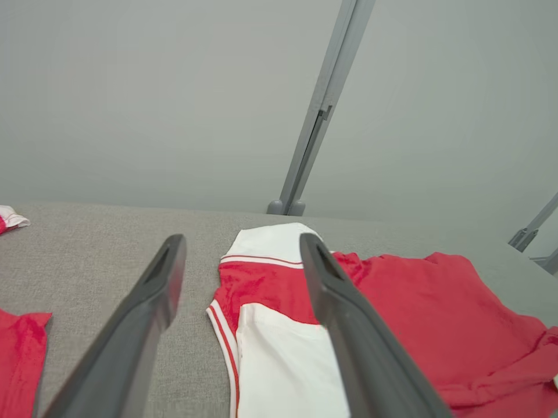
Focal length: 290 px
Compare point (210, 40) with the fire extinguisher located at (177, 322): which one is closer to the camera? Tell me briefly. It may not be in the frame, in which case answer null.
null

Which one is more in the foreground, point (27, 125) or point (410, 328)? Tell me briefly.
That would be point (410, 328).

Where in the image do you see a red garment, and how far from the camera (in centimeters)? It may not be in the frame, in which case answer null.
(436, 313), 35.5 centimeters

Need the closer of point (220, 68) and point (526, 345) to the camera. Tell me briefly.
That would be point (526, 345).

